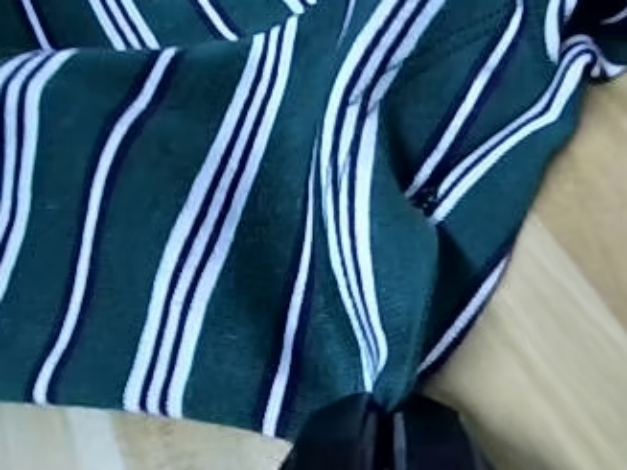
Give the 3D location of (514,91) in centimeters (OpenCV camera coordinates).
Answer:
(4.1, -2.9, 12.3)

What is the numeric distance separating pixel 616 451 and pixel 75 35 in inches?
6.10

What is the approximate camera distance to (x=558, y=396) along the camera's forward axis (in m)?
0.097

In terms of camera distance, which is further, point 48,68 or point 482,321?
point 48,68

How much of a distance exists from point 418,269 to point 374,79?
41 mm

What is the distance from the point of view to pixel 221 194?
12.1 cm

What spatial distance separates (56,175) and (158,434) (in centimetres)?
5.5

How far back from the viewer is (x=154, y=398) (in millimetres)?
108

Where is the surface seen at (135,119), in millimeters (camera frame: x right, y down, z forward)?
(-35, -22, 130)

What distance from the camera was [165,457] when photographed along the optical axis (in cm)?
10.6

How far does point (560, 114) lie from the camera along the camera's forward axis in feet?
0.396

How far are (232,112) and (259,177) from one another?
0.017 m

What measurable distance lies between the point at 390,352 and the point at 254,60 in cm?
7.3

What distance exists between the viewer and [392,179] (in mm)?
111

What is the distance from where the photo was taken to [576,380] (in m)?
0.098

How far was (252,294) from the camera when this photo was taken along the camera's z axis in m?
0.110

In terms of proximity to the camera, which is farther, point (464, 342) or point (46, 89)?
point (46, 89)

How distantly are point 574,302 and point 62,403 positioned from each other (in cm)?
9.9

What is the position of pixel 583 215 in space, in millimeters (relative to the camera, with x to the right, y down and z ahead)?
(55, -4, 116)

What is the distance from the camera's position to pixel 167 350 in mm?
110
